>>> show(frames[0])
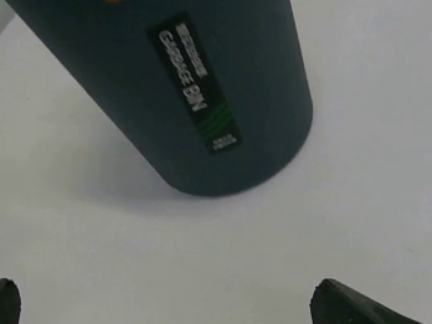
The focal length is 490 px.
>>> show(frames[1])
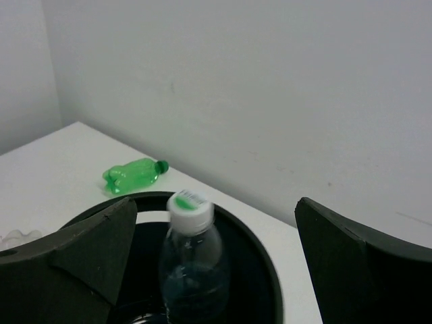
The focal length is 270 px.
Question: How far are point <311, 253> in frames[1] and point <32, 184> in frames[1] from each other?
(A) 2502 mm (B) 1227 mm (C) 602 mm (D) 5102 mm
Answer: (C) 602 mm

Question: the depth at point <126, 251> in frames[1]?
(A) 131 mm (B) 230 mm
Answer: (A) 131 mm

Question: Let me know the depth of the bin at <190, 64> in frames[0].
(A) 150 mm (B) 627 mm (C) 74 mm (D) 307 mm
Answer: (D) 307 mm

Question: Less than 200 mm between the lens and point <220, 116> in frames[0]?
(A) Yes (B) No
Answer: (B) No

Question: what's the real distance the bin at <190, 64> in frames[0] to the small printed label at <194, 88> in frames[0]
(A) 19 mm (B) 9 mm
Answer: (A) 19 mm

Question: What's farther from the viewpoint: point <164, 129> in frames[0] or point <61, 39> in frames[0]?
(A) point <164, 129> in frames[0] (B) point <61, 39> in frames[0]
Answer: (A) point <164, 129> in frames[0]

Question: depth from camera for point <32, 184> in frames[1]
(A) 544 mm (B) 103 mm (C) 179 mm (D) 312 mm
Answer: (A) 544 mm

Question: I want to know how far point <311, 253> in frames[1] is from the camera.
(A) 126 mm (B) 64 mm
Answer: (A) 126 mm

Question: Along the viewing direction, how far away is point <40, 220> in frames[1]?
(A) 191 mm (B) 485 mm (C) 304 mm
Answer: (B) 485 mm

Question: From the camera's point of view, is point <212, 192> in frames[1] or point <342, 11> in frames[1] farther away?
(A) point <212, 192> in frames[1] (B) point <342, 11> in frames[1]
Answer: (A) point <212, 192> in frames[1]

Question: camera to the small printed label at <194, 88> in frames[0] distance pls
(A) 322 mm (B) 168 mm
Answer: (A) 322 mm

